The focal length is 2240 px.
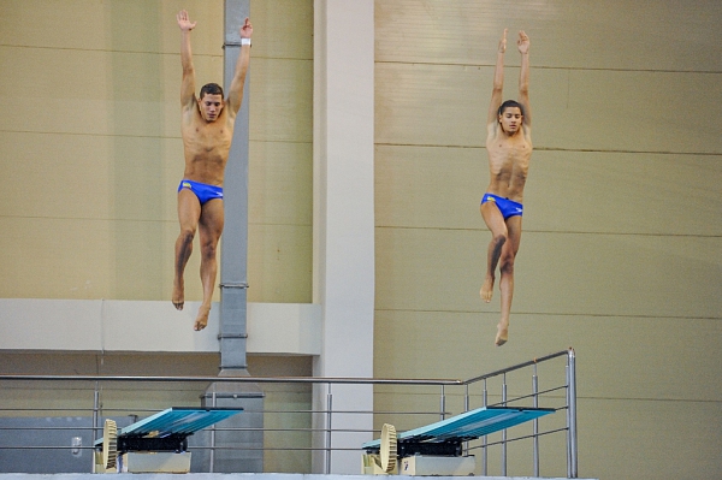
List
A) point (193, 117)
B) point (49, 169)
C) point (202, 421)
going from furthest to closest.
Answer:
point (49, 169), point (193, 117), point (202, 421)

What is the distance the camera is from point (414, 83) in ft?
70.5

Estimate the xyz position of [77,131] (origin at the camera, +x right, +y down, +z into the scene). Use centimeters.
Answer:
(-262, -100, 2067)

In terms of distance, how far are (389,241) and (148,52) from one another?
2.88m

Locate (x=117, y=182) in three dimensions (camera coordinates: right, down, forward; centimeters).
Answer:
(-225, -53, 2069)

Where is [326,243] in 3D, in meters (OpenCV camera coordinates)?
(-0.31, 0.03, 20.06)

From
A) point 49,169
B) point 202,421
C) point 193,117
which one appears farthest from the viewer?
point 49,169

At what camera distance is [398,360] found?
20.7 metres

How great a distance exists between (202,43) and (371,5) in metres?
1.68

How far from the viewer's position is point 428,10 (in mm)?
21781

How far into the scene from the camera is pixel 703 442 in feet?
69.1

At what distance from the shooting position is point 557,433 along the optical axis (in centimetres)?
2086

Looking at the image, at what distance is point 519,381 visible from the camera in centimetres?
2087

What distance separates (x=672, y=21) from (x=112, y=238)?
19.5 ft

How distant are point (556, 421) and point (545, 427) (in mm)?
141

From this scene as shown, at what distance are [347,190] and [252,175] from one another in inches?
52.7

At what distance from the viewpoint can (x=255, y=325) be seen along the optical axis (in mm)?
20156

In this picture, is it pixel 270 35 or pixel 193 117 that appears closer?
pixel 193 117

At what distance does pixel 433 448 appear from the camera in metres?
14.4

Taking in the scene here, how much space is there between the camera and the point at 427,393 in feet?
67.9

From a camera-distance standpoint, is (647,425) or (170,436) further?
(647,425)

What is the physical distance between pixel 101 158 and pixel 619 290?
5039 mm
